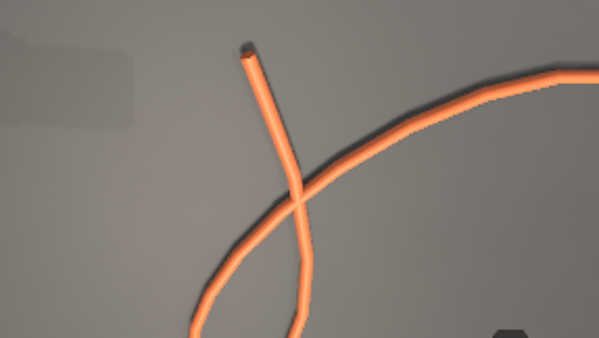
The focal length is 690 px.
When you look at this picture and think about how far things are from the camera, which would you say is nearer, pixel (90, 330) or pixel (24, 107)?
pixel (24, 107)
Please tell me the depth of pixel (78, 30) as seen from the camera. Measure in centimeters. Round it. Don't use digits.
sixteen centimetres
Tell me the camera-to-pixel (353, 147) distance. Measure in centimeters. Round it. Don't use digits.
twenty centimetres
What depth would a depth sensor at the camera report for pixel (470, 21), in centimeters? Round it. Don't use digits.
eighteen centimetres
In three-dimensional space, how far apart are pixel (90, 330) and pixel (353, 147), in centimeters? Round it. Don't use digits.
eleven centimetres
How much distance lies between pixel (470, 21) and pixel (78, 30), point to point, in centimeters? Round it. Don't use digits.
ten centimetres
